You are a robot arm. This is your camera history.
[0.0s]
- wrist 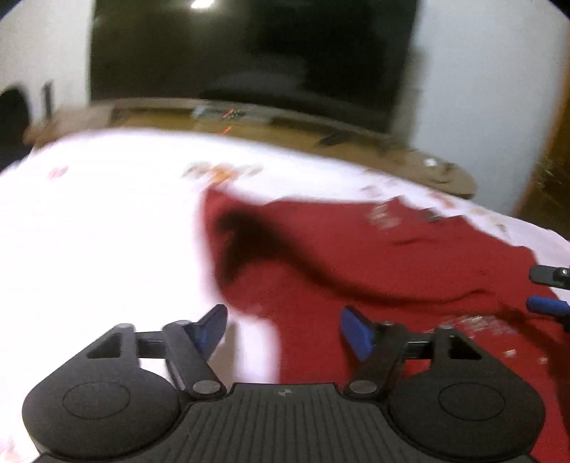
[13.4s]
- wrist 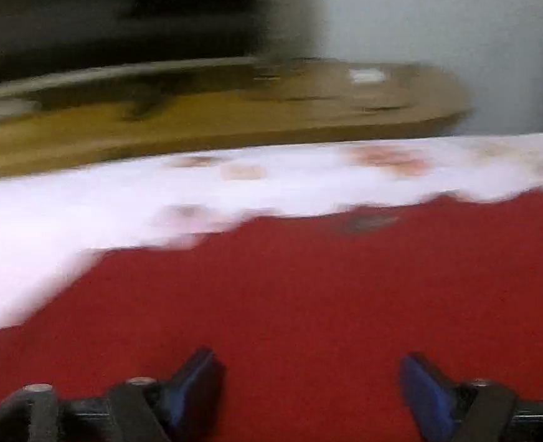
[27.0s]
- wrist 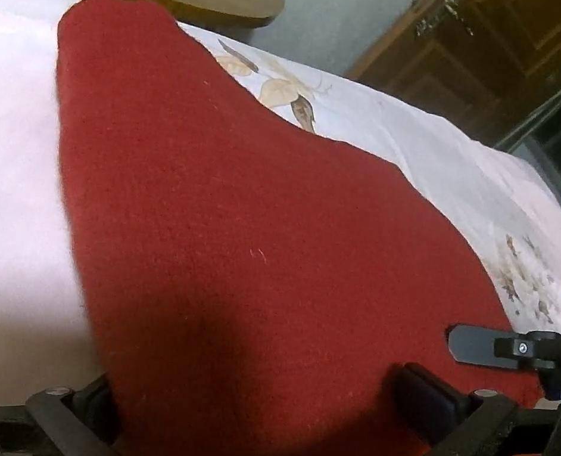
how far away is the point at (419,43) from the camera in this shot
About 45.8 inches.
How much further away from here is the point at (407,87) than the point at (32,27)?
About 43.6 inches.
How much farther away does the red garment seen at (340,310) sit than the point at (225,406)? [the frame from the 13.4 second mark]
About 1.5 inches.
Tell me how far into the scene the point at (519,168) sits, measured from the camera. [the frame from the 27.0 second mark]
About 29.9 inches.
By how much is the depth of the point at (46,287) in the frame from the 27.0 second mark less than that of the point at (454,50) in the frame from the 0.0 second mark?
23.1 inches.
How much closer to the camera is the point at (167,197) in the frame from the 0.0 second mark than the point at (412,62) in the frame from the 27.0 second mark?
37.8 inches.
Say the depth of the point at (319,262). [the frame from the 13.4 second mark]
About 8.1 inches.
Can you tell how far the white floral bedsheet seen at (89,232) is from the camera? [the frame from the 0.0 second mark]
About 7.6 inches.
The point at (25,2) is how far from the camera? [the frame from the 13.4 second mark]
About 22.5 inches.
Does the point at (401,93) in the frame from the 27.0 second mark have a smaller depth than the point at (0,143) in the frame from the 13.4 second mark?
No.
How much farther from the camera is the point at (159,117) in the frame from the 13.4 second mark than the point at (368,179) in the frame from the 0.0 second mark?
9.9 inches.
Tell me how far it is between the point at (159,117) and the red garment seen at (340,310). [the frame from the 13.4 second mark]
About 21.9 inches.
